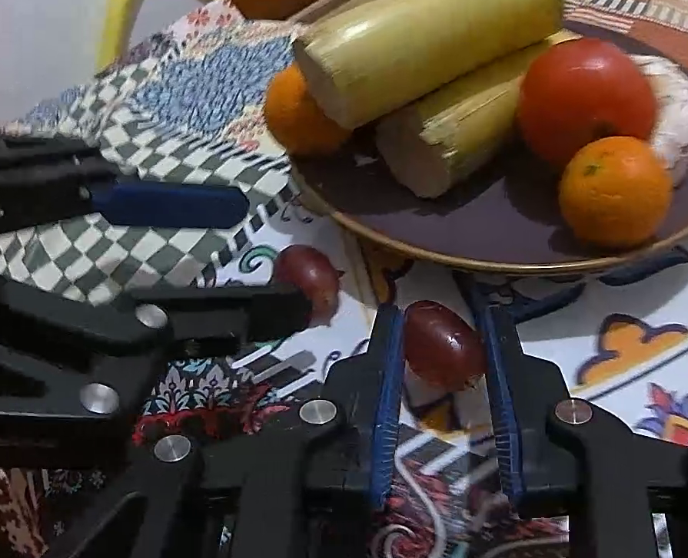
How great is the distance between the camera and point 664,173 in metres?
0.110

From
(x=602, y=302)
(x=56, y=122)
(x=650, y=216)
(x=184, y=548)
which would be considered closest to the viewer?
(x=184, y=548)

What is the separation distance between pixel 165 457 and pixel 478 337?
8.3cm

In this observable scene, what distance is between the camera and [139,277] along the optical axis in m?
0.194

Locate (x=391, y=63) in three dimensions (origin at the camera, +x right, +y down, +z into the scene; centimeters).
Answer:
(1.3, -6.5, 13.2)

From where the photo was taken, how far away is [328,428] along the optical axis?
3.20 inches

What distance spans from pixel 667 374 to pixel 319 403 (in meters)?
0.107

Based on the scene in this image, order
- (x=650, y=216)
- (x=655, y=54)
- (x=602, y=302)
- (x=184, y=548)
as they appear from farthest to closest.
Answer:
(x=655, y=54) > (x=602, y=302) > (x=650, y=216) > (x=184, y=548)

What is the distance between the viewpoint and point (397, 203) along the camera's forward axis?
17.1 centimetres

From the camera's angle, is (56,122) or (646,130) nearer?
(646,130)

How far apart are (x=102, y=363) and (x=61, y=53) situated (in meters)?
1.298

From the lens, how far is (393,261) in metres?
0.171

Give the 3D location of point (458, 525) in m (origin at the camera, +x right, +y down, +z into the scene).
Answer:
(0.026, 0.066, 0.111)

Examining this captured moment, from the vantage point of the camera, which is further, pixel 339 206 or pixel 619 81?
pixel 339 206

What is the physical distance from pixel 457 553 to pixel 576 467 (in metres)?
0.056

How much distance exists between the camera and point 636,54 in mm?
178

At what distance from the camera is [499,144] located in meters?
0.162

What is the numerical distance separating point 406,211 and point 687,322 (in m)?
0.107

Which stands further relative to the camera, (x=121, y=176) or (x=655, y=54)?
(x=655, y=54)

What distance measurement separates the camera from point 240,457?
3.19 inches

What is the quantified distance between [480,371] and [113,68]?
701mm

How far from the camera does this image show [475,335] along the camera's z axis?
0.122m

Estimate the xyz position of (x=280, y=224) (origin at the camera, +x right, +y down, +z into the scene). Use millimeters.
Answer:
(-27, -22, 198)
